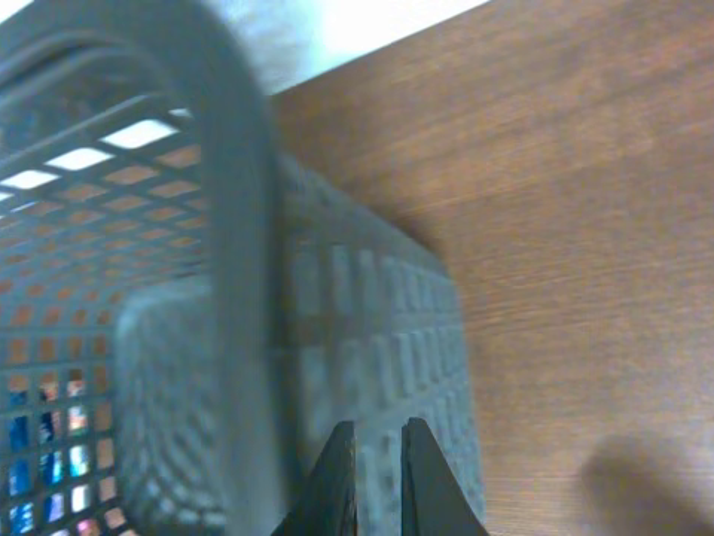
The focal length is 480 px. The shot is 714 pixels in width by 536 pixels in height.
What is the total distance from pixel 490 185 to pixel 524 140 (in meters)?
0.040

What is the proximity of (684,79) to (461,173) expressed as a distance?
0.156 meters

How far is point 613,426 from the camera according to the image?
0.303 m

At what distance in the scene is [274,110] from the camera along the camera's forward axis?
461 mm

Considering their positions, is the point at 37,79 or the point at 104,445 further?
the point at 104,445

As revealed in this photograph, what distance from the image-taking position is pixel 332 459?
0.252 ft

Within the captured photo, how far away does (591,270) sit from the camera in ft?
1.034

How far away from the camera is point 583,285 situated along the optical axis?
1.040 feet

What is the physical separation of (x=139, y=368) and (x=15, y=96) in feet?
1.221

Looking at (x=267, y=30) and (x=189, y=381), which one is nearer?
(x=267, y=30)

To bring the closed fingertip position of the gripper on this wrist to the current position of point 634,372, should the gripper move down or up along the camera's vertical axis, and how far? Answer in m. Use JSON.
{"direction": "down", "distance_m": 0.033}

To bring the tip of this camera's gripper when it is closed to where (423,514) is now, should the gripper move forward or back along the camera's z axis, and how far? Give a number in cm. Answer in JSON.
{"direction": "back", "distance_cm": 3.3}

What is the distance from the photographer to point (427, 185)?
378mm

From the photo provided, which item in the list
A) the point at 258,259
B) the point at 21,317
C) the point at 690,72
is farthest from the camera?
the point at 21,317

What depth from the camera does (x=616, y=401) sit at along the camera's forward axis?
0.303 meters

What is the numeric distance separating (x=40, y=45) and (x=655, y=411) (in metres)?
0.359

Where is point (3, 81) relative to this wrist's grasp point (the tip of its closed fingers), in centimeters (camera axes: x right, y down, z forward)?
(-12.9, -10.0, 8.0)

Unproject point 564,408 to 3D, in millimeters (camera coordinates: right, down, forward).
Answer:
(141, 95, 318)

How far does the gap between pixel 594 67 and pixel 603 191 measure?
87 millimetres

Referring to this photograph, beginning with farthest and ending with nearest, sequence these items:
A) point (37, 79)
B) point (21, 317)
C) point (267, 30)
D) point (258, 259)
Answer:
point (21, 317) → point (267, 30) → point (37, 79) → point (258, 259)

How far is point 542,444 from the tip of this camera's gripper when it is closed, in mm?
274

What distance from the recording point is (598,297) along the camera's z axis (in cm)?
31.2

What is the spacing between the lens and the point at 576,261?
32.0 cm

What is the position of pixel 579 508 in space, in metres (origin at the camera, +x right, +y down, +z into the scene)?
(0.148, 0.160, 0.310)

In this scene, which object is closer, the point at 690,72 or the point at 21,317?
the point at 690,72

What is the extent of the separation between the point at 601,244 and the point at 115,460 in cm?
48.7

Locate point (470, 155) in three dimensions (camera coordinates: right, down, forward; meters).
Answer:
(0.087, -0.085, 0.362)
